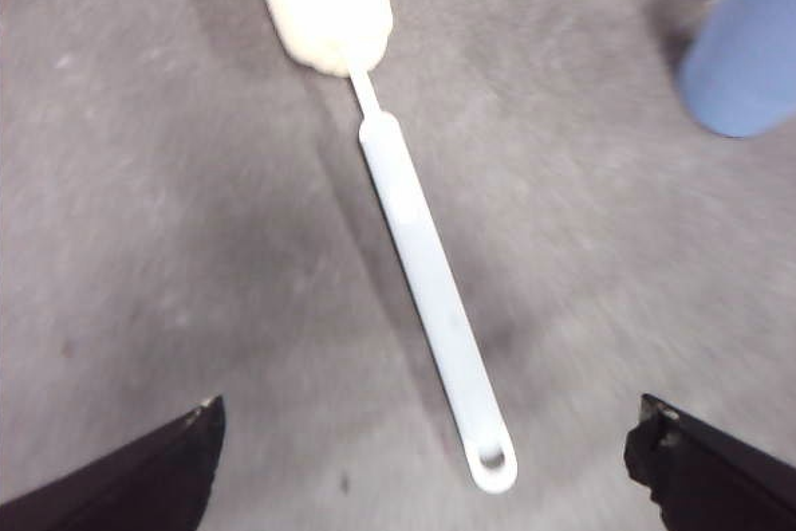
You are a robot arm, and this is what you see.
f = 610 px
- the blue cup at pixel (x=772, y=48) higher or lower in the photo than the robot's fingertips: higher
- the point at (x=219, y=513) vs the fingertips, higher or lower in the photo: lower
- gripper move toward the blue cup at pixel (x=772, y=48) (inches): right by 6.0, up by 3.1, forward by 7.2
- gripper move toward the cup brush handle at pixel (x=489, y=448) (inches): right by 0.9, down by 3.1, forward by 4.0
